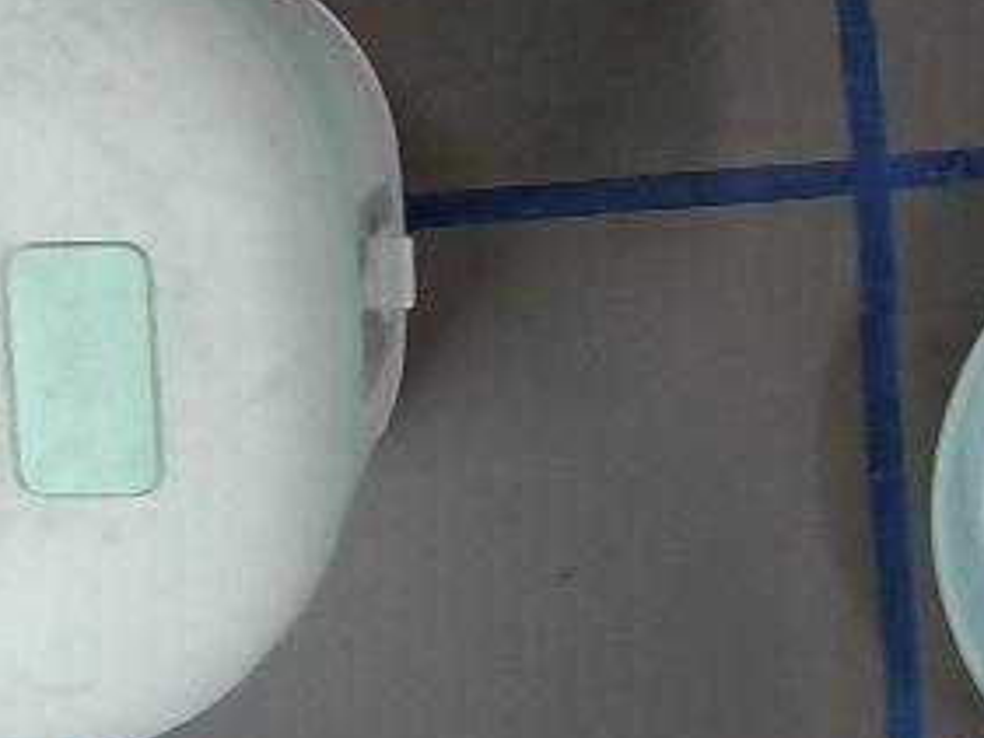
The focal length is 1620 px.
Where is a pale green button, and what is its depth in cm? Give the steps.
Location: (82, 337)
Opposite edges: (76, 247), (89, 495)
Span in pixels = √((89 - 76)² + (495 - 247)²) = 248 px
Physical span ≈ 4.4 cm
Distance = focal length · physical span / span in pixels = 1620 · 4.4 / 248 = 28.7 cm
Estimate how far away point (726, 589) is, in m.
0.469
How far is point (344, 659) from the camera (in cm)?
48.4
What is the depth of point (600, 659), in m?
0.475
